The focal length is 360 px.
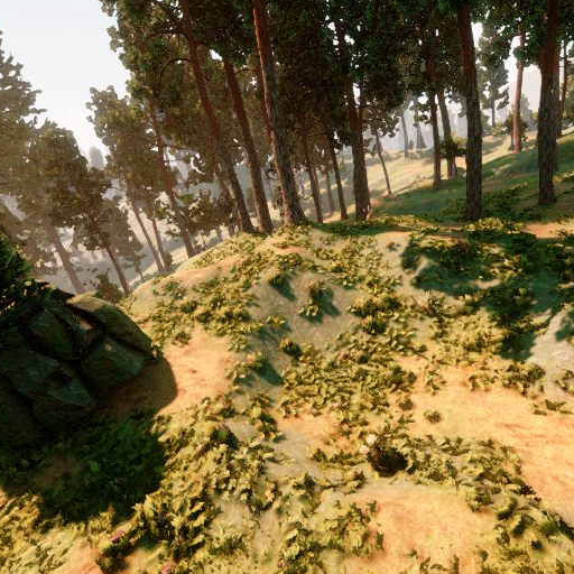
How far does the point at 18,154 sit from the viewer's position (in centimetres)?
6232

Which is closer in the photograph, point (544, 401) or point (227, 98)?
point (544, 401)

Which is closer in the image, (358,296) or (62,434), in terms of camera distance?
(62,434)

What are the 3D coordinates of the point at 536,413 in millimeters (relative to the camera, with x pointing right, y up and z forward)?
(5526, -2782, 7857)

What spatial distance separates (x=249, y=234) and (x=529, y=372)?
23.9m

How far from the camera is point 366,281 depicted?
14147 millimetres

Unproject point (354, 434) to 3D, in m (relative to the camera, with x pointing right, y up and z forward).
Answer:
(1.71, -3.69, 9.04)

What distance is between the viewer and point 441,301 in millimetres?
12717

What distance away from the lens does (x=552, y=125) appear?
3252 centimetres

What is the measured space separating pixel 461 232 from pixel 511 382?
26.1ft

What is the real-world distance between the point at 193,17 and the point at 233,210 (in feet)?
131

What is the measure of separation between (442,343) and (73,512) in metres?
10.4

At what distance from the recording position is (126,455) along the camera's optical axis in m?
8.73

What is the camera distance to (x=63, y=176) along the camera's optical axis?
4939 centimetres

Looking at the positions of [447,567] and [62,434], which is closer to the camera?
[447,567]

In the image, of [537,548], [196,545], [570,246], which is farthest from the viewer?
[570,246]

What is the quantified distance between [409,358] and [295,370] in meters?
3.71

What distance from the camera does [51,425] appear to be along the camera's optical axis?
31.1ft

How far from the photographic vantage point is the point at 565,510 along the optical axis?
18.7 feet

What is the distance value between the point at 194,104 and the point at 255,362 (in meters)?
57.5

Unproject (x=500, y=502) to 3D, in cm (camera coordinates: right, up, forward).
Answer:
(333, -335, 557)

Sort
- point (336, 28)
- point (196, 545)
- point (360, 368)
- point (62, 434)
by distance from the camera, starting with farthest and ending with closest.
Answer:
point (336, 28) → point (360, 368) → point (62, 434) → point (196, 545)

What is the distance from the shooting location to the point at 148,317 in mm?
14494
